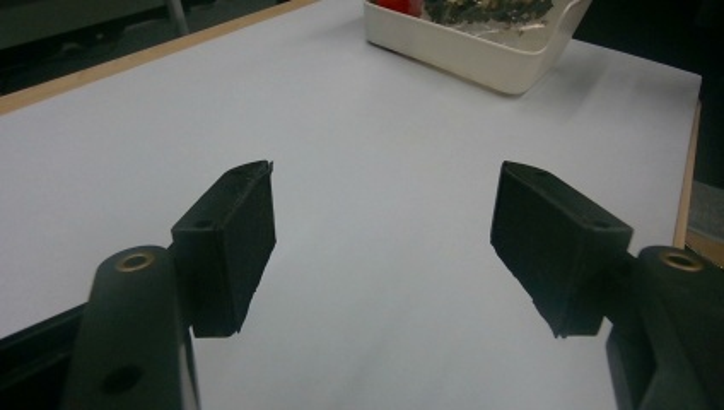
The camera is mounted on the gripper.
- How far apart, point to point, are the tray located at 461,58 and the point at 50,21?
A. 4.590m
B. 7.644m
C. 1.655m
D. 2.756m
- C
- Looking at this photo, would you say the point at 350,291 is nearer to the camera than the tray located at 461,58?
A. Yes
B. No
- A
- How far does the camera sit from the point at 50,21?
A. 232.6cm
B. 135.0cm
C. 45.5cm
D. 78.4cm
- B
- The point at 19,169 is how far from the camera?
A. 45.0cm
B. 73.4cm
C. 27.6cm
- C
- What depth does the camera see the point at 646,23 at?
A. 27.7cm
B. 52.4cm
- B
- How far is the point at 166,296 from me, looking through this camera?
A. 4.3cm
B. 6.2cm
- B
